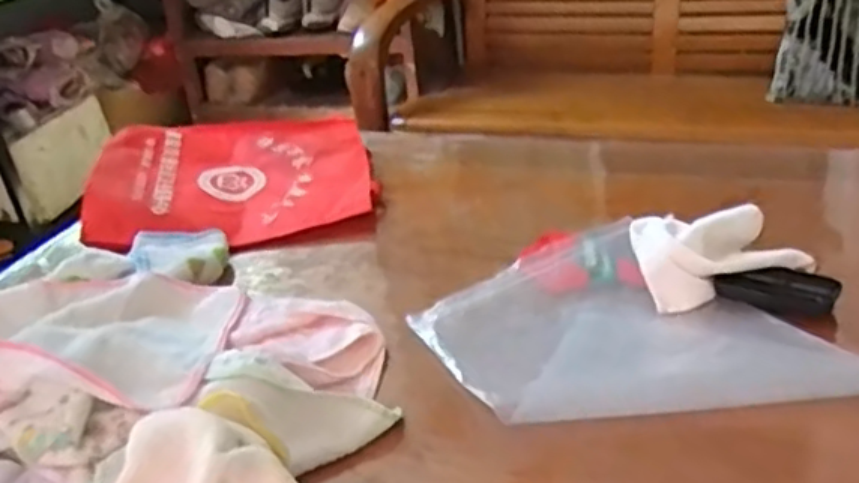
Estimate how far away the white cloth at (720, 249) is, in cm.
84.7
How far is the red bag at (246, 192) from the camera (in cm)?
116.4
